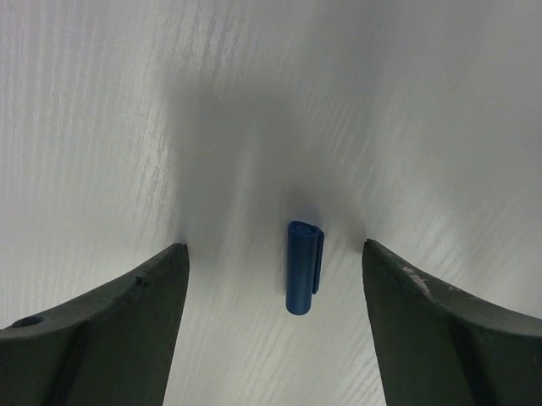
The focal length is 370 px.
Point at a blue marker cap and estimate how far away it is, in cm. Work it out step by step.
Position in the image: (303, 267)
Edge pixels: (286, 267), (321, 269)
Size in the image = sqrt((321 - 286)^2 + (269 - 267)^2) = 35 px
Actual size: about 1.5 cm
Depth = focal length * actual size / size in the image = 370 * 1.5 / 35 = 15.9 cm
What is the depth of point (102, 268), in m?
0.154
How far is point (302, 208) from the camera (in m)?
0.142
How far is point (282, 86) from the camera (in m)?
0.121
